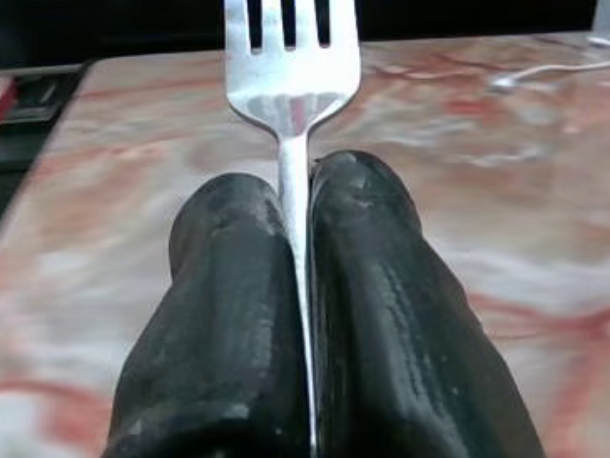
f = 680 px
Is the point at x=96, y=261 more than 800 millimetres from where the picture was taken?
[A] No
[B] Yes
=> [A]
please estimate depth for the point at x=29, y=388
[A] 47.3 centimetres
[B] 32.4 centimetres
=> [B]
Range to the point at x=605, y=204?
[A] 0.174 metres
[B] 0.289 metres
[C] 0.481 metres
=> [C]
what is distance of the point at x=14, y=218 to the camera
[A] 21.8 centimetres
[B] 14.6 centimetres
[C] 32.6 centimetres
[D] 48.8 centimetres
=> [D]
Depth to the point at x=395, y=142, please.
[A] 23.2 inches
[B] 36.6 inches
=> [A]
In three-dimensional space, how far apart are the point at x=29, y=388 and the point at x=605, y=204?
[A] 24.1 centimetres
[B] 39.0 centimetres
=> [B]
